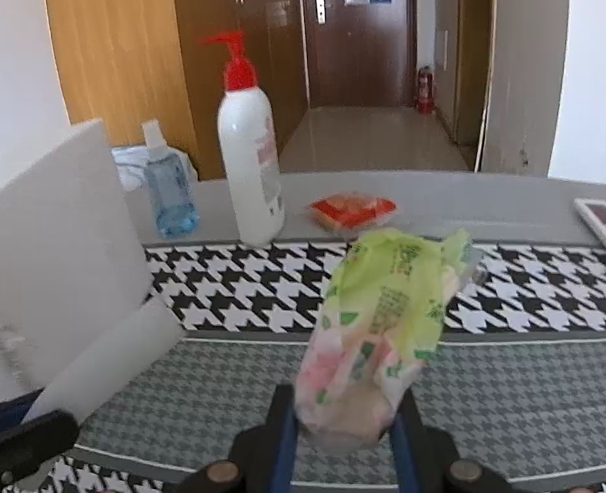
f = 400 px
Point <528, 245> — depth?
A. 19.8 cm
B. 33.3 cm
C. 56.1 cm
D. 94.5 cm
B.

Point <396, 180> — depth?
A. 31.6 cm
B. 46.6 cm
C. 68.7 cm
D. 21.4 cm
B.

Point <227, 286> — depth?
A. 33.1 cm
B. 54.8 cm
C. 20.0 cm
A.

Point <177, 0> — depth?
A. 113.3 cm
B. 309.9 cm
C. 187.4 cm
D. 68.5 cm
A.

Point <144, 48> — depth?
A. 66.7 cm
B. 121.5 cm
B.

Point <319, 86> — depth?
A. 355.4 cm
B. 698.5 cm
A.

